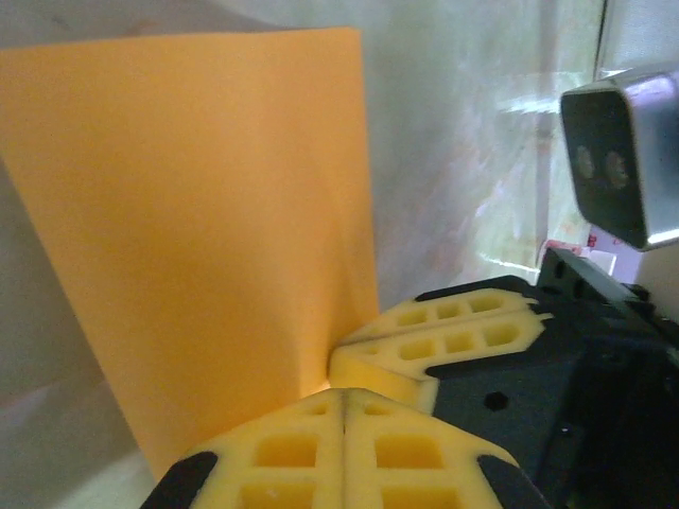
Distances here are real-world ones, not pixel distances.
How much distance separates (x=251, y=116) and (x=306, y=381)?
7.8 centimetres

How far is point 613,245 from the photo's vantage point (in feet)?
1.863

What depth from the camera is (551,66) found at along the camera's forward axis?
0.253 metres

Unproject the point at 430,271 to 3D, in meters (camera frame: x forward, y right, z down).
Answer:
(0.182, 0.040, 0.008)

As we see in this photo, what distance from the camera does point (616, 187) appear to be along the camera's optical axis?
0.349ft

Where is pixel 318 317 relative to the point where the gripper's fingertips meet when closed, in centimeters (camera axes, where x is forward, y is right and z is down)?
(3.0, -0.7, -1.1)

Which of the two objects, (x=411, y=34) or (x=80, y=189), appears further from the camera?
(x=411, y=34)

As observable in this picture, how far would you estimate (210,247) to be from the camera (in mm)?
90

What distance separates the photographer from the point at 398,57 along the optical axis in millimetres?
129

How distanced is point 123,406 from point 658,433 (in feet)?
0.413

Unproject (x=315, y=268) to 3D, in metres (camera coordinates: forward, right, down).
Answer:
(0.119, -0.007, 0.004)

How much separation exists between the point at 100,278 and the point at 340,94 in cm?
7.4

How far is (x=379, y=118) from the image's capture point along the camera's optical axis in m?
0.128

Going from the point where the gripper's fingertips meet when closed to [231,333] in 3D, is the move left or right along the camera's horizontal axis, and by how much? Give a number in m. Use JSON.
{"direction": "left", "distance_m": 0.027}

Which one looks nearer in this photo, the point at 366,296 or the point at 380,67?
the point at 380,67

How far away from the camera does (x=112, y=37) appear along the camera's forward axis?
0.220ft

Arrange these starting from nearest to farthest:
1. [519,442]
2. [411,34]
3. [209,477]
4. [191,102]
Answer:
[209,477]
[191,102]
[519,442]
[411,34]

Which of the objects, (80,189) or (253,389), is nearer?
(80,189)

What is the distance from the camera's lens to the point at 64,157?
0.215ft

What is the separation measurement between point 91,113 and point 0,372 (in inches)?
1.72

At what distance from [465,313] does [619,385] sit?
43 mm

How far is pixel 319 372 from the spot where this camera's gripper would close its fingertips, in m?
0.037

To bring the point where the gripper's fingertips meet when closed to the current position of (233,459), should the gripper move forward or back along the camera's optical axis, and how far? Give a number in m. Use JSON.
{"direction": "back", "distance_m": 0.033}

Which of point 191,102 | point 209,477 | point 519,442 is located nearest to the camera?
point 209,477

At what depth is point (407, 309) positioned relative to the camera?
143mm

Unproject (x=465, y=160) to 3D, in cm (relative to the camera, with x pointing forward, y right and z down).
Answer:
(18.5, 5.6, -4.2)

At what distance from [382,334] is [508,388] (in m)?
0.042
